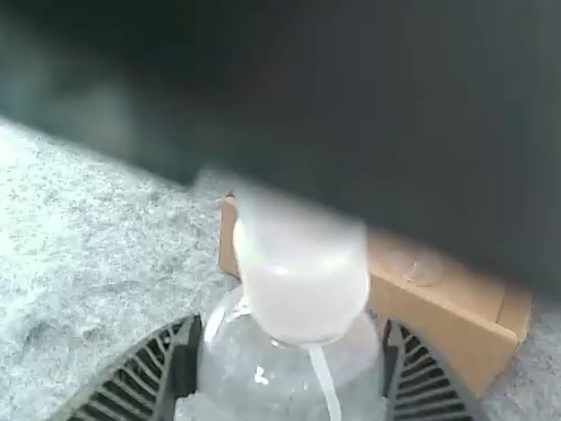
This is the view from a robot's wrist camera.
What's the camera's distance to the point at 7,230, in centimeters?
30.9
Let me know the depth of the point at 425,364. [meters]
0.107
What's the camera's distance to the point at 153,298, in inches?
11.1
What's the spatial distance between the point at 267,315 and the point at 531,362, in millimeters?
229
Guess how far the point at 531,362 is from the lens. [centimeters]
27.5
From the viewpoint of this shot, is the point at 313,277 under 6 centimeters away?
no
